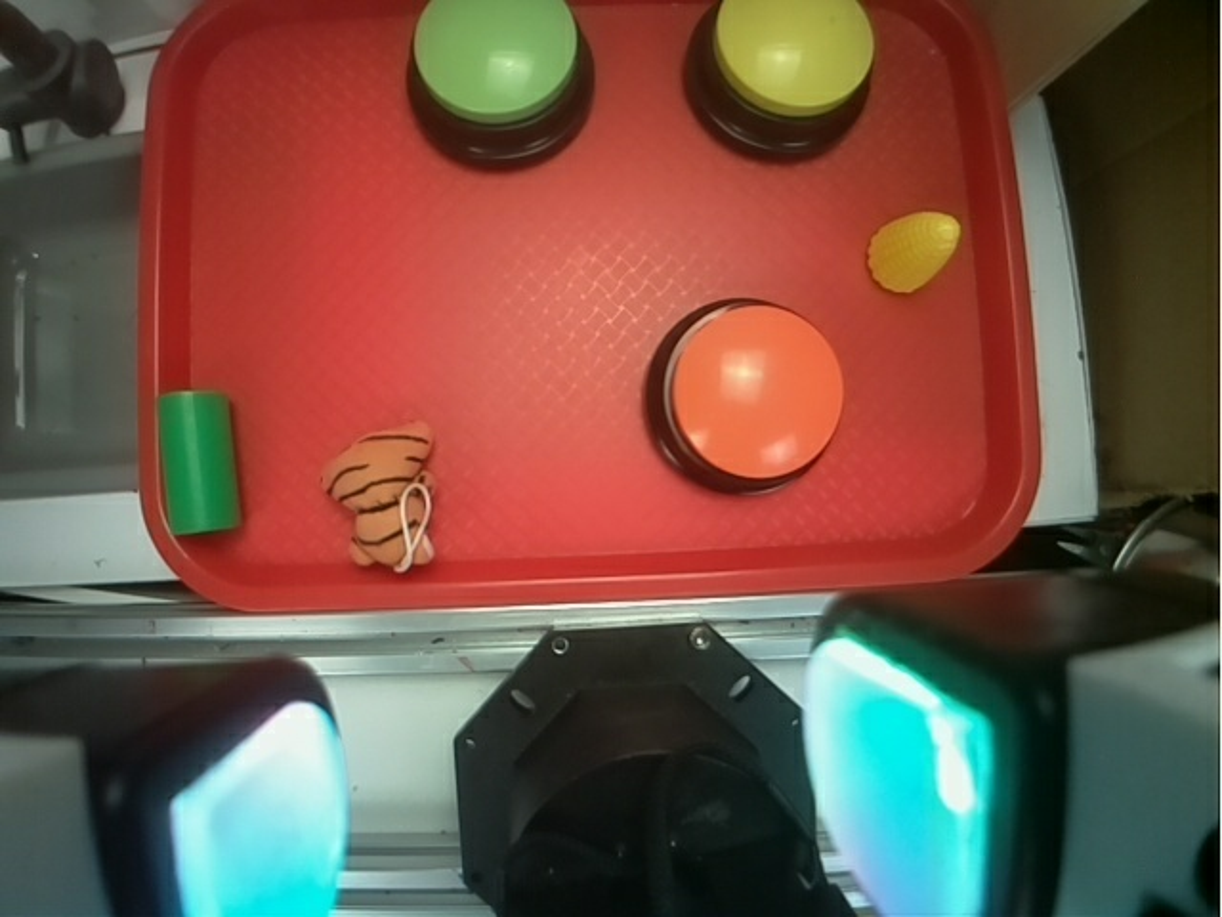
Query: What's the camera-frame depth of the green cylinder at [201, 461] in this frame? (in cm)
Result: Approximately 26.3cm
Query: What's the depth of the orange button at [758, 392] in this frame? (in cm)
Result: Approximately 25.2cm
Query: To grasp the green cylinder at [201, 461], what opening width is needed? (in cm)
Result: Approximately 3.0cm
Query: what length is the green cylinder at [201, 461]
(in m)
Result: Approximately 0.061m
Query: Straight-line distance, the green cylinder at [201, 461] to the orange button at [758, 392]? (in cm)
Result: Approximately 23.6cm
